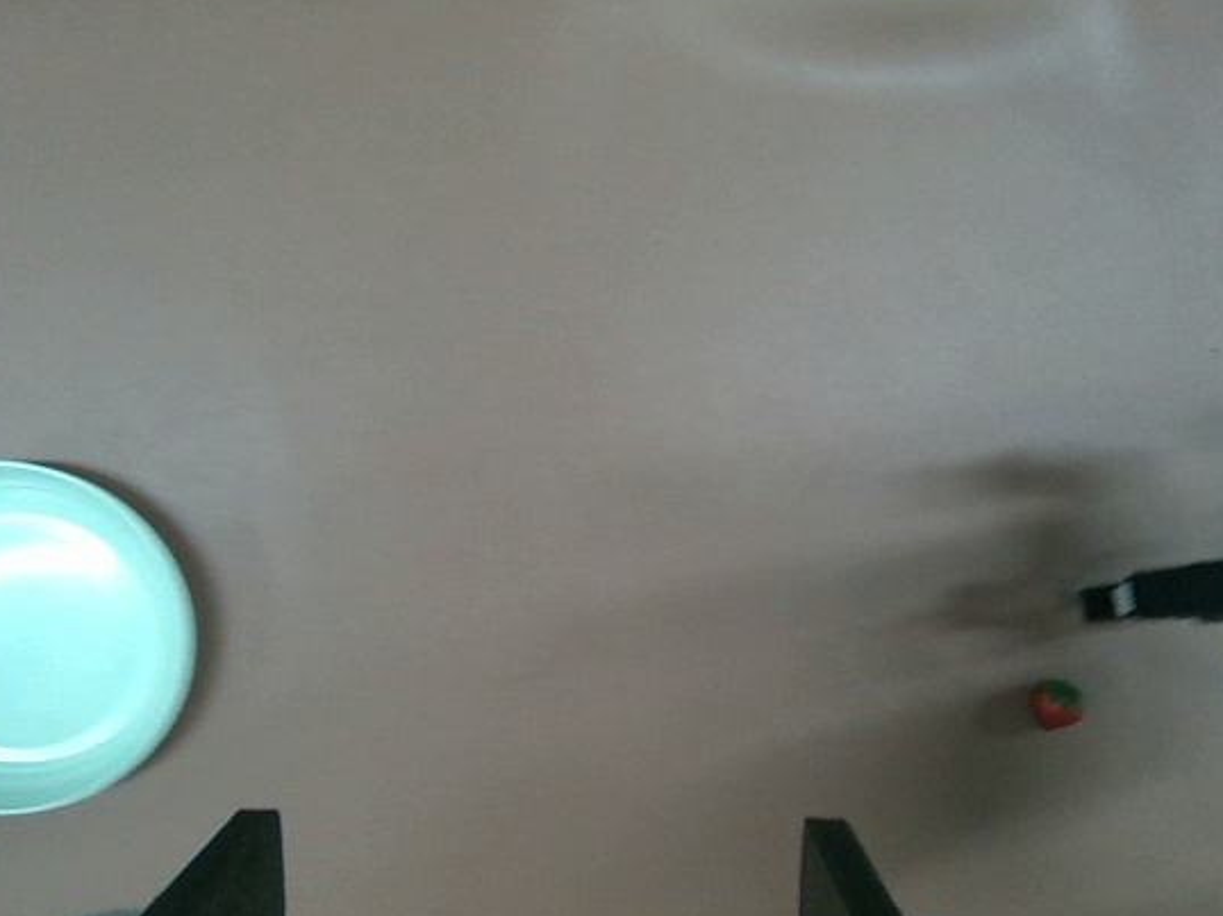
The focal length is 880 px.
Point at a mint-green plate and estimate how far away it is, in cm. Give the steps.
Position in the image: (28, 610)
Endpoints: (29, 464), (29, 810)
Apparent span = 810 - 464 = 346 px
Actual span ≈ 19.5 cm
Depth = focal length · actual span / apparent span = 880 · 19.5 / 346 = 49.6 cm
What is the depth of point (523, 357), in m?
0.542
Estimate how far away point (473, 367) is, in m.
0.538
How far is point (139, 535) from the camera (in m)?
0.496
